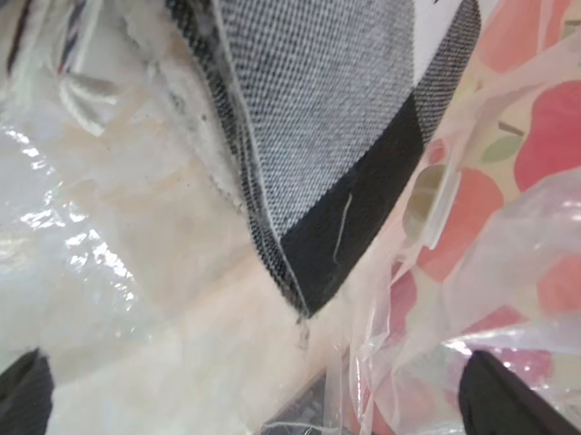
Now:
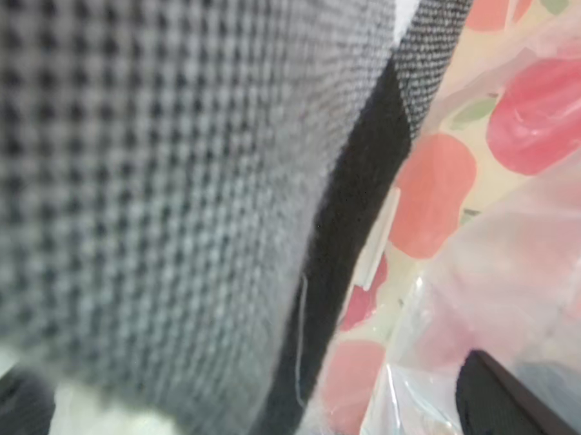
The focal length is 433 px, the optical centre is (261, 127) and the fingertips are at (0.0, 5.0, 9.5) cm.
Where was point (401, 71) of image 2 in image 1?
[417, 101]
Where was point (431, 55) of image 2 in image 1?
[437, 92]
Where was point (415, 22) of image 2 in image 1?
[427, 73]
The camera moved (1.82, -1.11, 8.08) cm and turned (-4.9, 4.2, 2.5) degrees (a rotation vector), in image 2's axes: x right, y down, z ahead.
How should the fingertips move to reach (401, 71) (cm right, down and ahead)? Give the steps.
In image 1: (417, 101)
Lens distortion: small, but non-square pixels can throw off triangulation
Estimated depth: about 10.0 cm
Right of the camera = (x - centre x) * depth / focal length = (401 - 261) * 10.0 / 433 = 3.2 cm
Down from the camera = (y - centre y) * depth / focal length = (71 - 127) * 10.0 / 433 = -1.3 cm
From the fingertips = (right, down, depth) - fingertips = (3.2, -1.3, 10.0) - (0.0, 5.0, 9.5) = (3.2, -6.3, 0.5) cm
Between the fingers? no
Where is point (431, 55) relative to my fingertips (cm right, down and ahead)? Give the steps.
In image 1: (437, 92)
Lens distortion: small
Without the rotation = (437, 92) rotated by (4.9, -4.2, -2.5) degrees = (400, 49)
Parallax in x = 400 - 431 = -31 px
Pixels from centre = 400 - 261 = 139 px
Depth = (focal length * move right - pixels from centre * move ahead) / parallax = (433 * 1.82 - 139 * 8.08) / (-31) = (788.06 - 1123.12) / (-31) = -335.06 / (-31) = 10.8 cm
Right of the camera = (x - centre x) * depth / focal length = (431 - 261) * 10.8 / 433 = 4.2 cm
Down from the camera = (y - centre y) * depth / focal length = (55 - 127) * 10.8 / 433 = -1.8 cm
From the fingertips = (right, down, depth) - fingertips = (4.2, -1.8, 10.8) - (0.0, 5.0, 9.5) = (4.2, -6.8, 1.3) cm
Between the fingers? no
